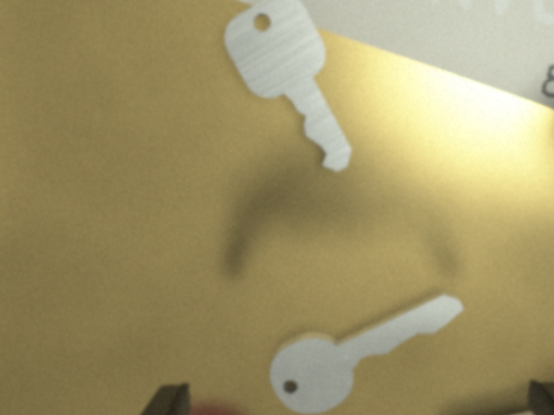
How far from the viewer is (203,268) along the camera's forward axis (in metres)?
0.149

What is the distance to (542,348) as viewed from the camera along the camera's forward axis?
14.8 cm

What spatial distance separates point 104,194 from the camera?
0.479 ft

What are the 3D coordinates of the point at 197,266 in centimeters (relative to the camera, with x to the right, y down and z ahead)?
(-2.0, 1.5, 14.9)

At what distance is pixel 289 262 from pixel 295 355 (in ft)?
0.081

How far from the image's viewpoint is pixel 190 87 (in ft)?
0.455

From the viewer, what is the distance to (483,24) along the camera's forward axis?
0.439ft

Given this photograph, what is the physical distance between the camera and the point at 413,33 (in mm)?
135

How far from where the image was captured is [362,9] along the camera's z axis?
135 millimetres

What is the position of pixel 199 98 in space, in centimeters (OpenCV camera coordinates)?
(-1.8, -2.6, 13.9)

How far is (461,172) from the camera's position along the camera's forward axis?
5.48 inches
